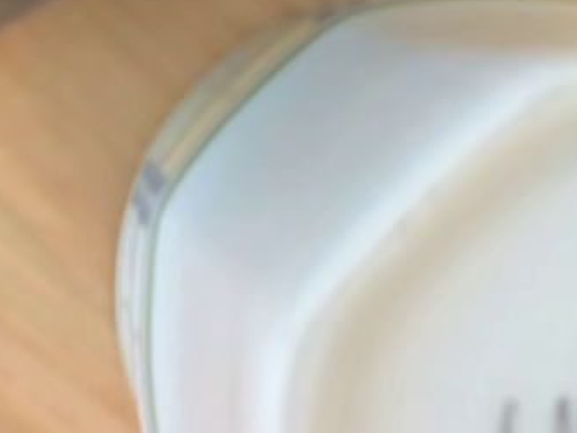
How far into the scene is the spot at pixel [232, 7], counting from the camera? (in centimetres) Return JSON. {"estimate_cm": 14.6}
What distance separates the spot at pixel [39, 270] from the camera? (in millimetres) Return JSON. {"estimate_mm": 141}
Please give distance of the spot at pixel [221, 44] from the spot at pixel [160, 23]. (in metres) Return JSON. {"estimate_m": 0.009}
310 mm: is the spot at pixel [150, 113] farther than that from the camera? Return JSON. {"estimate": false}
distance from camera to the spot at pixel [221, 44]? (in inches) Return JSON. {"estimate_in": 5.7}
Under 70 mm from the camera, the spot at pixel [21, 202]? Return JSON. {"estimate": false}
